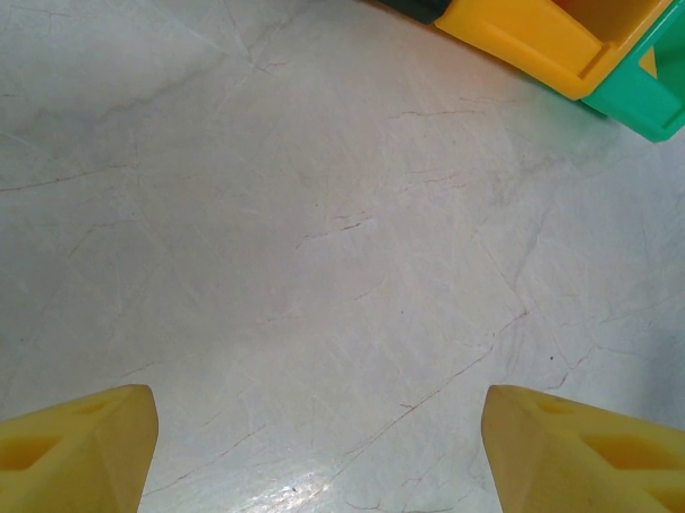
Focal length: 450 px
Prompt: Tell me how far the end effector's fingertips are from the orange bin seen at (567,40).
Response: 0.212 m.

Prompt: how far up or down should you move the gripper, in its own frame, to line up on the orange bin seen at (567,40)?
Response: 0.067 m up.

